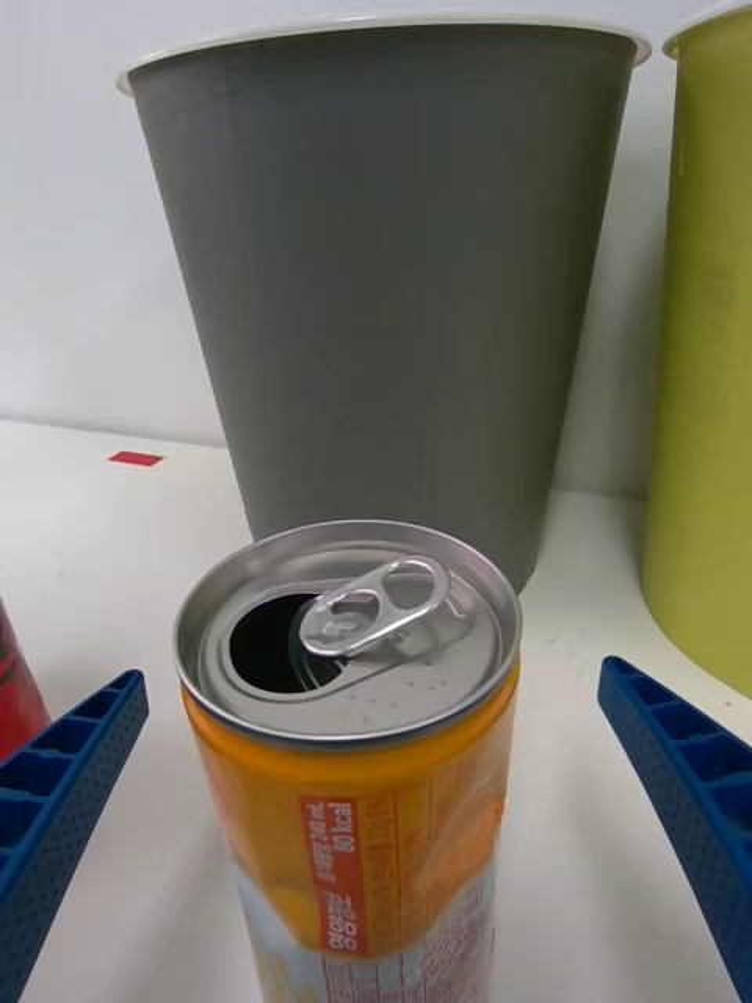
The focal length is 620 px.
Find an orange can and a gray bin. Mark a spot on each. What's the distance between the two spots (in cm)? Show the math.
Orange can: pixel (353, 732), depth: about 7.1 cm
Gray bin: pixel (368, 273), depth: about 20.2 cm
Gap in the image plane: about 10.2 cm
Depth gap = 20.2 - 7.1 = 13.1 cm
Distance = sqrt(gap in the image plane^2 + depth gap^2) = sqrt(10.2^2 + 13.1^2) = 16.6 cm
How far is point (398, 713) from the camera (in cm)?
7.5
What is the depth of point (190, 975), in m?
0.167
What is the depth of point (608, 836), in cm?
19.6
